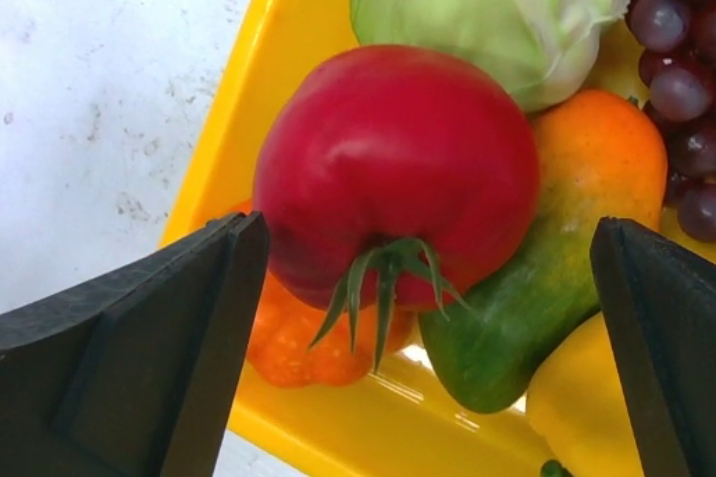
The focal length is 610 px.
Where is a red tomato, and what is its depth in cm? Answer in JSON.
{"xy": [398, 160], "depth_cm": 14.5}
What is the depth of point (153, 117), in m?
0.308
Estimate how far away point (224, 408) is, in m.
0.122
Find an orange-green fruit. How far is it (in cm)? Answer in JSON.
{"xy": [491, 341], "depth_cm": 19.6}
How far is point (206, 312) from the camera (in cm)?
11.3
